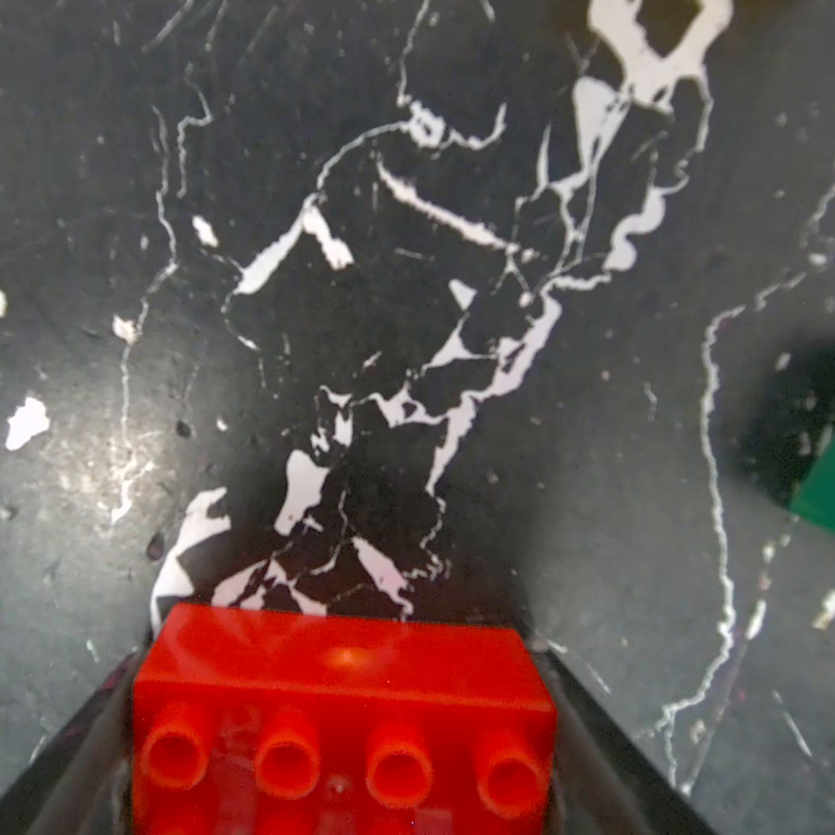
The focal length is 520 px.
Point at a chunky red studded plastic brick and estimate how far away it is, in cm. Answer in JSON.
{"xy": [305, 726], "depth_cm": 7.4}
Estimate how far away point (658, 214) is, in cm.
8.5
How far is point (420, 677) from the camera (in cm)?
7.9
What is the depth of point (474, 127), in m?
0.083
